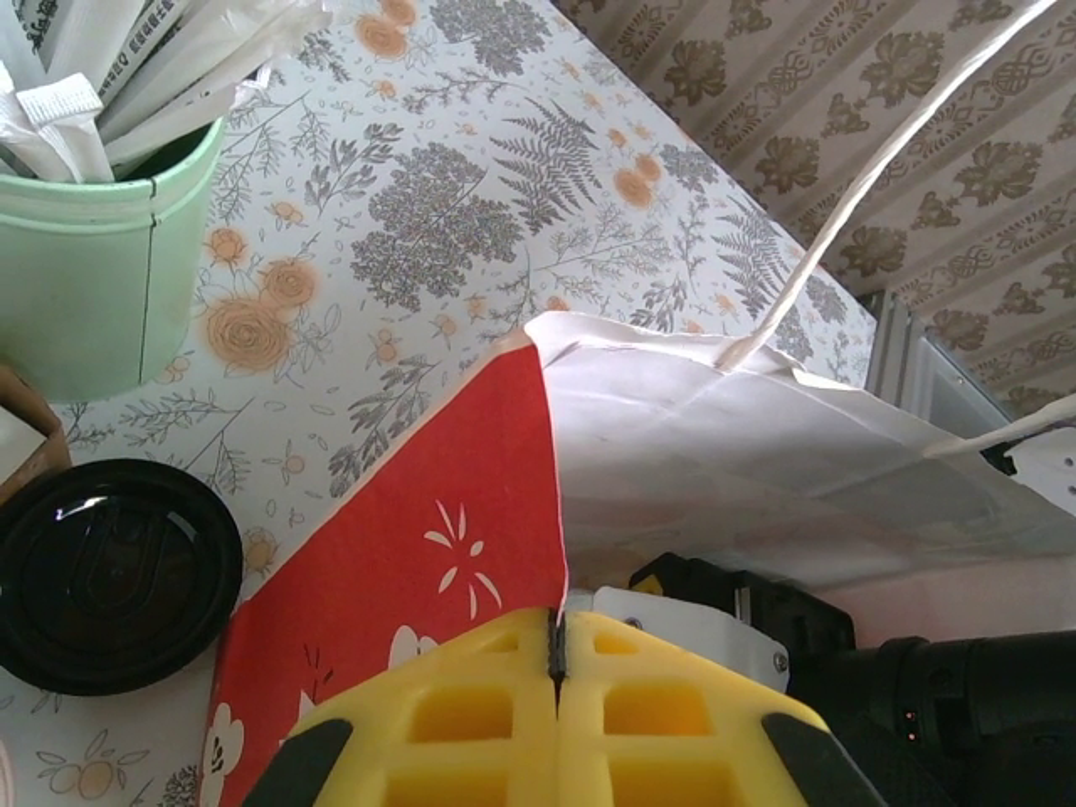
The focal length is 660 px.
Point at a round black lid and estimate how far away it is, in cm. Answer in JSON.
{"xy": [121, 553], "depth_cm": 27.2}
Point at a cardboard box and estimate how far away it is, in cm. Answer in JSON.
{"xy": [21, 399], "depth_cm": 24.7}
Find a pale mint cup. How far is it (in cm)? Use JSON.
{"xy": [98, 259], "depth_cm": 21.7}
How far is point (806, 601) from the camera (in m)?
0.235
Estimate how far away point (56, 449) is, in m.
0.250
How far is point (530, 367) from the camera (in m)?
0.114
